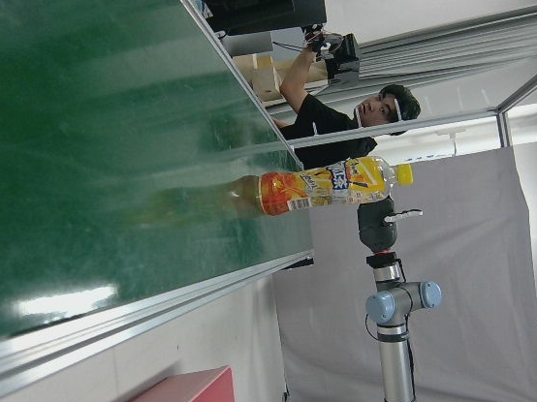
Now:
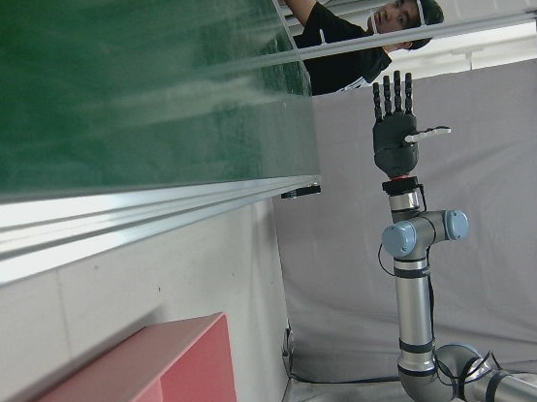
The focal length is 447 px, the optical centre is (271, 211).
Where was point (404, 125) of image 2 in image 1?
[384, 207]
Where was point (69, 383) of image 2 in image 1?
out of view
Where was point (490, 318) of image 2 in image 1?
[474, 382]
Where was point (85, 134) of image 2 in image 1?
[179, 260]
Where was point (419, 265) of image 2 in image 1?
[398, 331]
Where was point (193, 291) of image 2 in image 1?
[203, 350]
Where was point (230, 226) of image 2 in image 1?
[233, 295]
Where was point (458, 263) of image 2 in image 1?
[441, 330]
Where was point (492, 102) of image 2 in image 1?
[463, 185]
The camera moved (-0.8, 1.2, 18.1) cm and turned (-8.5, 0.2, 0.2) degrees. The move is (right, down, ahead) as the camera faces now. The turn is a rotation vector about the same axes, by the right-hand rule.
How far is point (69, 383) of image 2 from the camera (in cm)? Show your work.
In image 1: out of view, so can't triangulate
Depth by eye ≈ 40.4 cm
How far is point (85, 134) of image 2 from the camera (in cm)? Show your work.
In image 1: (179, 260)
Lens distortion: small
Without the rotation = (179, 260) rotated by (8.5, -0.2, -0.2) degrees = (178, 194)
Parallax in x = 178 - 85 = 93 px
Pixels from centre = 178 - 271 = -93 px
Depth = (focal length × move right - pixels from centre × move ahead) / parallax = (447 × (-0.8) - (-93) × 18.1) / 93 = (-357.6 - (-1683.3)) / 93 = 1325.7 / 93 = 14.3 cm
